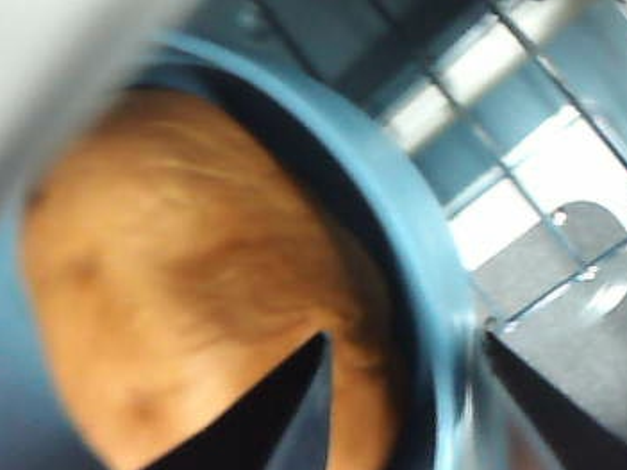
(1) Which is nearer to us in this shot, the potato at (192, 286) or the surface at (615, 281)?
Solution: potato at (192, 286)
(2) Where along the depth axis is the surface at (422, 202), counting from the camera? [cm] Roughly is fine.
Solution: 15
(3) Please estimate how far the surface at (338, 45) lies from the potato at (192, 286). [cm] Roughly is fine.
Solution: 12
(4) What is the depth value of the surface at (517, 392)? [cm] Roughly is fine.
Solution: 11
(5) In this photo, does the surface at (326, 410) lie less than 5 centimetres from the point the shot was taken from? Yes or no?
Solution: No
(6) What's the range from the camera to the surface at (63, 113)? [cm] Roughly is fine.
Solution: 7
